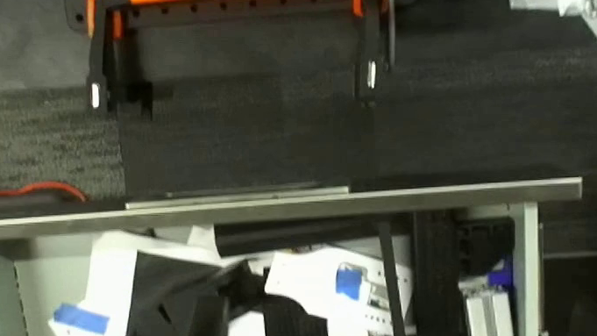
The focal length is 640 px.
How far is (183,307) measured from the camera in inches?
23.35

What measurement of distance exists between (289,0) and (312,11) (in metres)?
0.02

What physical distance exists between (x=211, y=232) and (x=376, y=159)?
711 millimetres

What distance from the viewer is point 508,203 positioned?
53.2 centimetres

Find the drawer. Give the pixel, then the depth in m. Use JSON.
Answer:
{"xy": [259, 209], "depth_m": 0.546}

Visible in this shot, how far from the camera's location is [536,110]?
1.26m

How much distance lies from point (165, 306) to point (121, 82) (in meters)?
0.22

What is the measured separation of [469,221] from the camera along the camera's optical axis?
58.9 centimetres

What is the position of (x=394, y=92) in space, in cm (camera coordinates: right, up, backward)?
(18.6, 14.4, -127.4)

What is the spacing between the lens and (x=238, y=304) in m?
0.60

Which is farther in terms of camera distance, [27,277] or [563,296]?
[563,296]

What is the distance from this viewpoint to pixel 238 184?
1.33 meters

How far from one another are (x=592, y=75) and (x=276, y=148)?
2.012ft

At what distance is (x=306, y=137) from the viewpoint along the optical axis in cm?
130.1

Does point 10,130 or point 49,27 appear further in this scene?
point 10,130

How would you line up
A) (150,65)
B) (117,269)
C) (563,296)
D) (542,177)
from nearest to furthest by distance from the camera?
(542,177) → (150,65) → (117,269) → (563,296)

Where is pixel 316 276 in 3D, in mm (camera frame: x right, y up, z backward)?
(17, -105, -612)

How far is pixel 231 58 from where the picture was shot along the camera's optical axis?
1.884 ft
